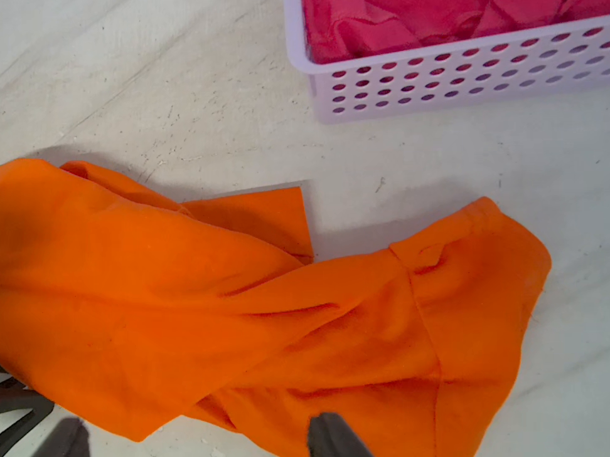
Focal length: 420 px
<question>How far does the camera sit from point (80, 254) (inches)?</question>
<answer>11.5</answer>
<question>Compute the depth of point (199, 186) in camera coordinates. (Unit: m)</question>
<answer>0.340</answer>
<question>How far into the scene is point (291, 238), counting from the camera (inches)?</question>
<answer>12.5</answer>
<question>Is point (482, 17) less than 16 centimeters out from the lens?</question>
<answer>no</answer>
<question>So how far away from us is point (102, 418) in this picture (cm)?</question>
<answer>27.6</answer>
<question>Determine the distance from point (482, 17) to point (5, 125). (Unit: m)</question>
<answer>0.429</answer>
